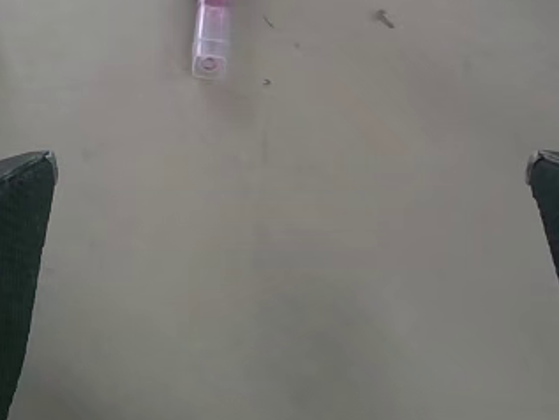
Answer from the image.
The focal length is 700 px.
which is nearer, pixel <32, 226> or pixel <184, 106>
Pixel <32, 226>.

which is nearer, pixel <4, 32> or pixel <445, 415>
Pixel <445, 415>.

Depth reading at pixel <238, 329>?
Around 0.137 metres.

How far is pixel <388, 336> from where the picture was taken?
Around 0.144 metres.

